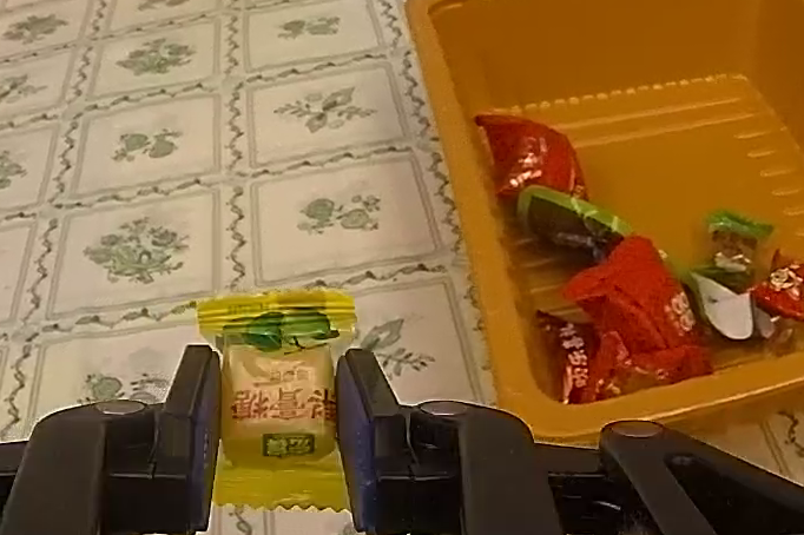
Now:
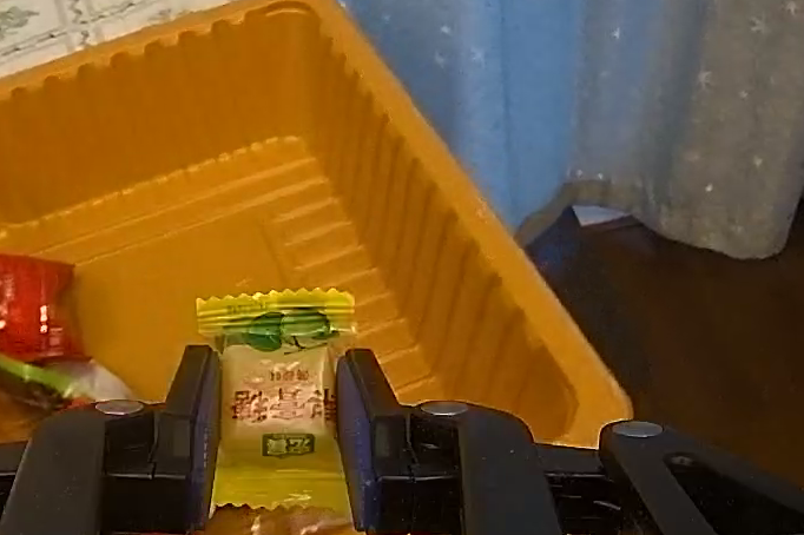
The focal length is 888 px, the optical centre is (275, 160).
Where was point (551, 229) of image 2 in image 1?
out of view
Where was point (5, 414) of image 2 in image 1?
[527, 255]
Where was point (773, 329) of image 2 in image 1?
out of view
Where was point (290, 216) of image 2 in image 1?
[748, 136]
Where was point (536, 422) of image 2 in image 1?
out of view
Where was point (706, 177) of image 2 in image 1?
out of view
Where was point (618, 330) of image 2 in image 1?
out of view
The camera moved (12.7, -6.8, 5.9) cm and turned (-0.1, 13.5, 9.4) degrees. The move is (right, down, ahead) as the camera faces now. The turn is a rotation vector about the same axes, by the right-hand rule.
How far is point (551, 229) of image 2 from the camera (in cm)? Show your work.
Same point in image 1: out of view, so can't triangulate
Depth ≈ 131.4 cm
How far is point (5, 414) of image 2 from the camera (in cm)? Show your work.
Same point in image 1: (527, 255)
Lens distortion: too large to triangulate
Depth ≈ 31.8 cm
